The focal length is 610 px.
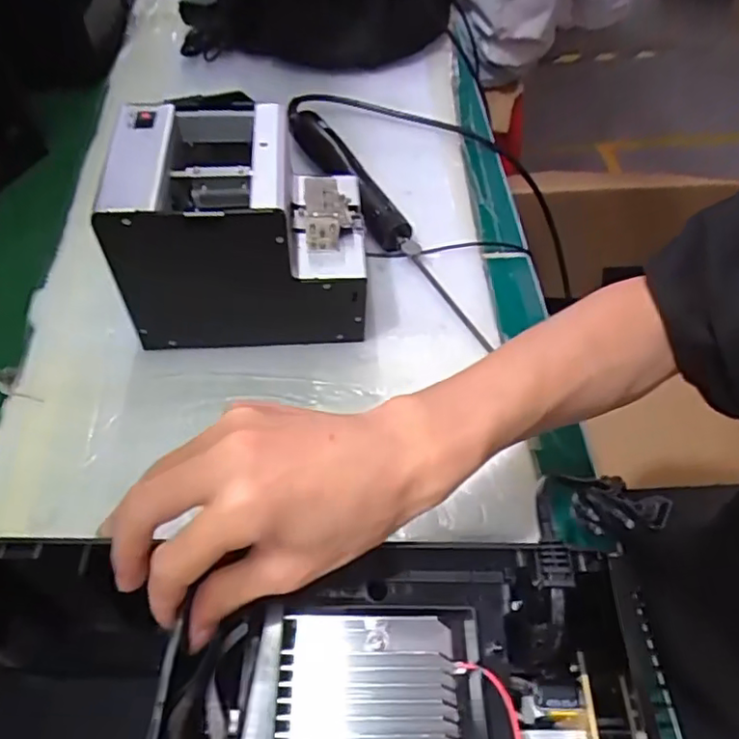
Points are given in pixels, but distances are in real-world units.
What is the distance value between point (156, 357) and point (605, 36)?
7.306 feet

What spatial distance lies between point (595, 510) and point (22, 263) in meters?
0.636

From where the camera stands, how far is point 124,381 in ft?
1.599

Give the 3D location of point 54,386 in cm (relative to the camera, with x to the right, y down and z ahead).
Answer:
(-24.4, 1.3, 47.4)

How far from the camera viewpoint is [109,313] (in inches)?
20.50

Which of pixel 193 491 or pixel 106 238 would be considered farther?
pixel 106 238

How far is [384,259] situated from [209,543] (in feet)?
1.259

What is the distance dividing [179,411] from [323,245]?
0.555 feet

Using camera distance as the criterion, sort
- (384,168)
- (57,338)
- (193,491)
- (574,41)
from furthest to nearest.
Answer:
(574,41)
(384,168)
(57,338)
(193,491)

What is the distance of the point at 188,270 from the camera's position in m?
0.429

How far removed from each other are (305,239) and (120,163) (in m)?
0.144

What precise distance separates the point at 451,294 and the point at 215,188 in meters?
0.216

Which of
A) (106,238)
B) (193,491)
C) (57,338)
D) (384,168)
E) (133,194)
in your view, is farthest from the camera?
(384,168)

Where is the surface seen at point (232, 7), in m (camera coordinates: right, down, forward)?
(-0.178, -0.469, 0.794)

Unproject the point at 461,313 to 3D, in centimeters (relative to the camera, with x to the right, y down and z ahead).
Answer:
(7.9, -4.9, 52.7)

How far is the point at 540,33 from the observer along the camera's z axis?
3.942 ft

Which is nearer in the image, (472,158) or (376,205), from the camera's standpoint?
(376,205)

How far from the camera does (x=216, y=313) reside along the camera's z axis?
46.7cm

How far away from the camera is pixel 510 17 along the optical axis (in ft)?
3.584

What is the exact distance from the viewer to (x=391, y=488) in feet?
0.820

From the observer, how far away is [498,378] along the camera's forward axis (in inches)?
11.85

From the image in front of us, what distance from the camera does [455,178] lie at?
2.105ft

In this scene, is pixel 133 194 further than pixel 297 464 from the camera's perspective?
Yes
